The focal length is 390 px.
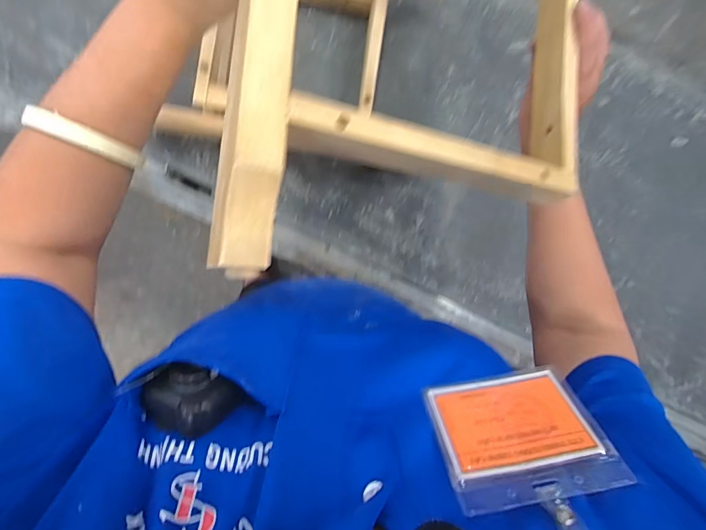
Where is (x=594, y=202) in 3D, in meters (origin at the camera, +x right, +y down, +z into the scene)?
(0.488, -0.126, 0.789)

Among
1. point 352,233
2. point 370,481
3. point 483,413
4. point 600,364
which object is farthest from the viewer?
point 352,233

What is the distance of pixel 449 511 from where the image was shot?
21.6 centimetres

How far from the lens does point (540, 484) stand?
0.22 metres

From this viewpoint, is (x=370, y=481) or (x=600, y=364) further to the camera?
(x=600, y=364)

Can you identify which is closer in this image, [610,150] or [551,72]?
[551,72]

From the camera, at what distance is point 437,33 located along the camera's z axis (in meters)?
0.76

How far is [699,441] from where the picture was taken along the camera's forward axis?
0.83m

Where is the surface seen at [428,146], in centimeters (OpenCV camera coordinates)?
(5.7, -9.0, 29.6)

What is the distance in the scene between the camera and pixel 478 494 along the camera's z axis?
0.729 ft

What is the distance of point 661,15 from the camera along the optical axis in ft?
5.03

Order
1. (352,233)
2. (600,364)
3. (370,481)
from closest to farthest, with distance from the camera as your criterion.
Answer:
(370,481)
(600,364)
(352,233)

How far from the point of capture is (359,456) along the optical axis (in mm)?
221

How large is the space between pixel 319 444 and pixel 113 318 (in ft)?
4.85

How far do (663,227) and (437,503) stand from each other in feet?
2.78

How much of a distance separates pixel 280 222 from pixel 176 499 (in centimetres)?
58.2

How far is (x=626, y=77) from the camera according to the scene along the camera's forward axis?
0.79 meters

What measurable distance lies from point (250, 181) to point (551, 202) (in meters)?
0.34

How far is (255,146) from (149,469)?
191 millimetres

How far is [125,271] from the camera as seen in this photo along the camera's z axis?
4.633 ft

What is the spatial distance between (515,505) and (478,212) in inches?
23.68

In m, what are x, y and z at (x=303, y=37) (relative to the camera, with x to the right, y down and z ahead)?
(-0.095, -0.434, 0.743)

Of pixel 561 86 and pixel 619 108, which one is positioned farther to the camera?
pixel 619 108
